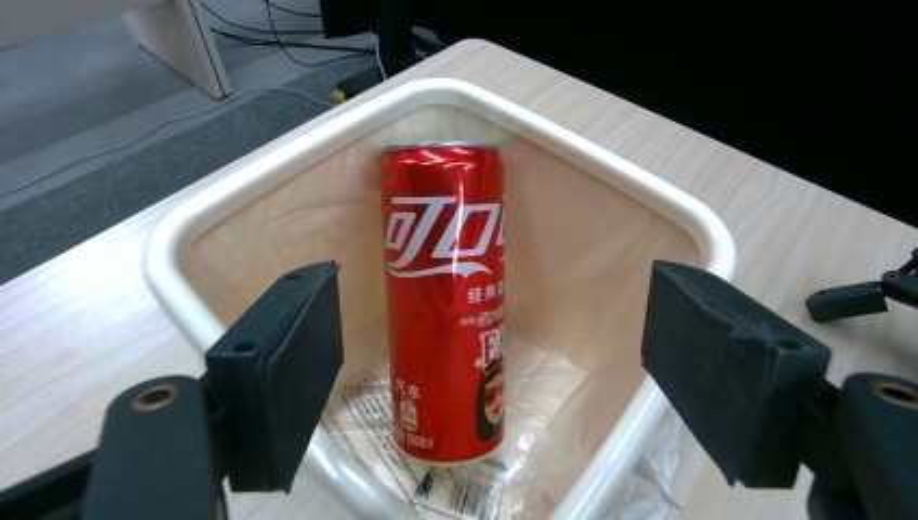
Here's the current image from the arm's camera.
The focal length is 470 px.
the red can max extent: 13.8 centimetres
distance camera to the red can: 19.2 centimetres
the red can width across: 5.1 centimetres
